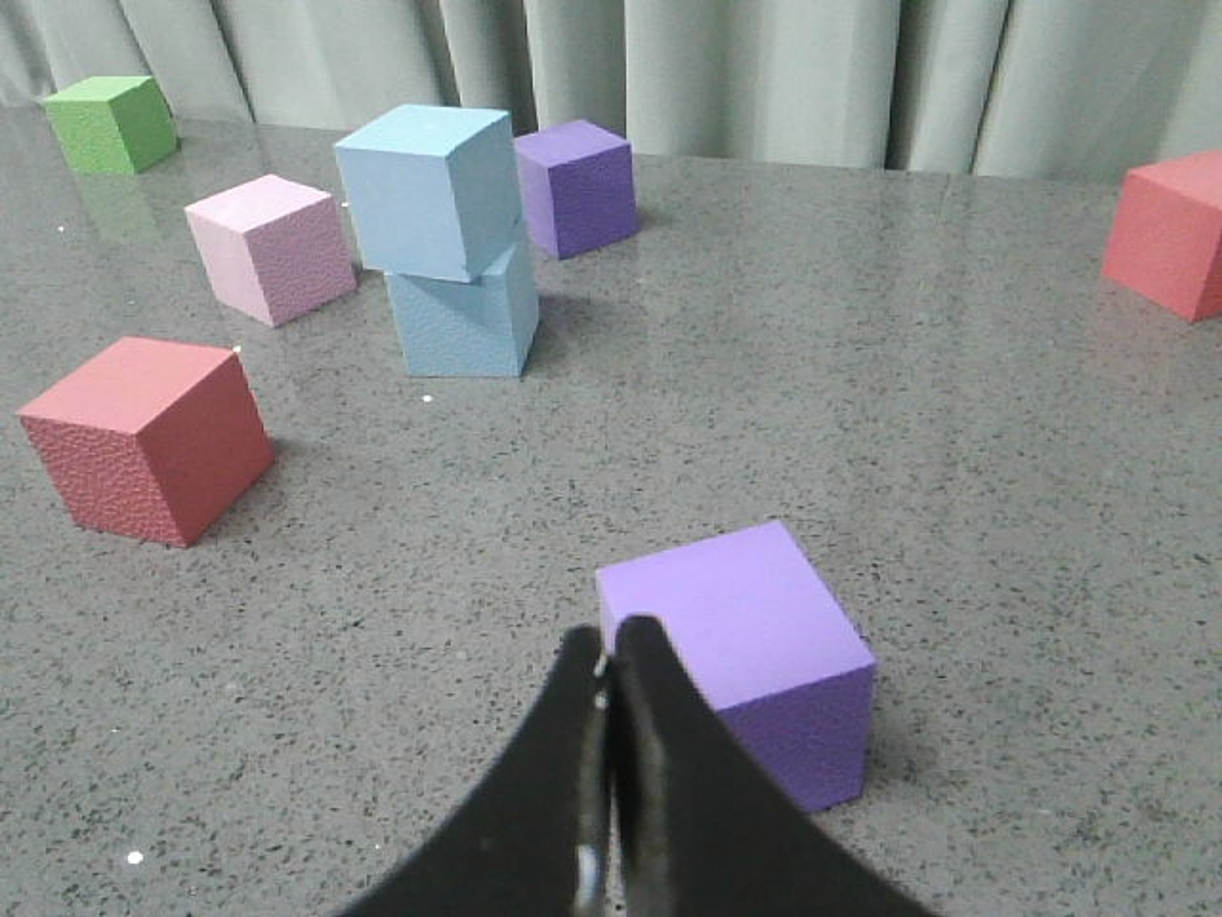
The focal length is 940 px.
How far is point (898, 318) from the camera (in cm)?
50.4
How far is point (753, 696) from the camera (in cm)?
24.2
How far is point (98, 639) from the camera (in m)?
0.357
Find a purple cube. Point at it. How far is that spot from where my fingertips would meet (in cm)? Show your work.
Where the fingertips would meet: pixel (629, 694), depth ~ 11.7 cm
Purple cube: pixel (760, 635), depth ~ 25.7 cm
Forward = object depth - fingertip depth = 25.7 - 11.7 = 14.0 cm
Right of the fingertips ~ 3.9 cm
Down from the fingertips ~ 2.2 cm
Distance = sqrt(forward**2 + right**2 + down**2) = sqrt(14.0**2 + 3.9**2 + 2.2**2) = 14.7 cm
